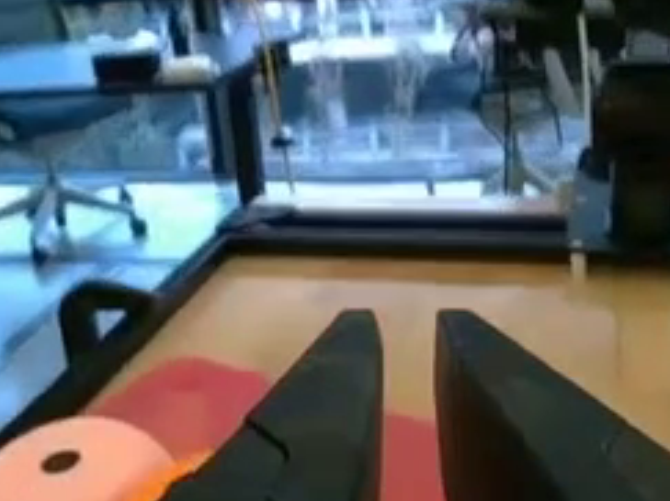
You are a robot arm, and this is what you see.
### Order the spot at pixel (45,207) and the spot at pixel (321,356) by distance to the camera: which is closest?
the spot at pixel (321,356)

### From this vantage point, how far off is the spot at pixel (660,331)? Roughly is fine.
57 cm

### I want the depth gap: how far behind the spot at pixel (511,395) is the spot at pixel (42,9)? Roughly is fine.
253 cm

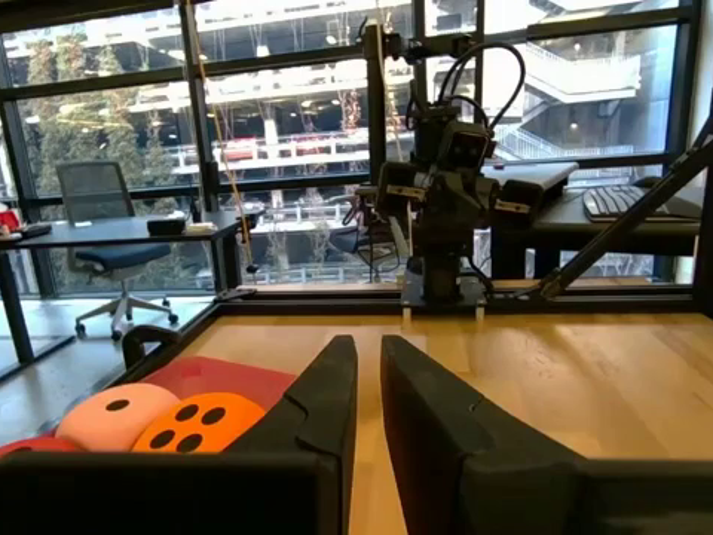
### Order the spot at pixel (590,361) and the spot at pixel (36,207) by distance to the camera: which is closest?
the spot at pixel (590,361)

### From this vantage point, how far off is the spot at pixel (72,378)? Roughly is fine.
186 cm

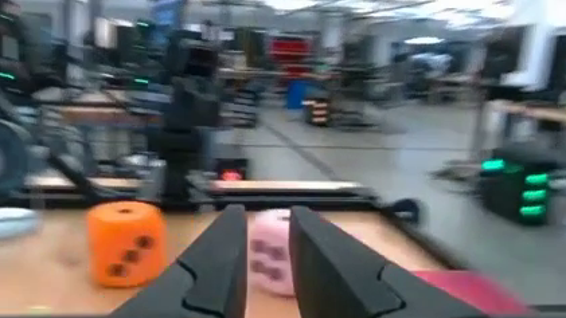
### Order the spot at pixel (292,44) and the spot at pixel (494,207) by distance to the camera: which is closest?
the spot at pixel (494,207)

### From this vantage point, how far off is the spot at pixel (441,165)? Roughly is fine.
462 cm

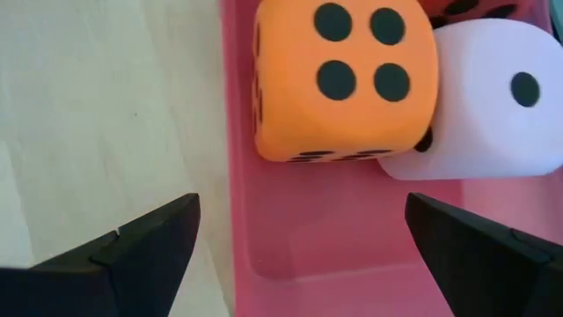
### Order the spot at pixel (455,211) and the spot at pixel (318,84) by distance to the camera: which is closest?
the spot at pixel (455,211)

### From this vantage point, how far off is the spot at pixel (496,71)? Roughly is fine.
13 cm

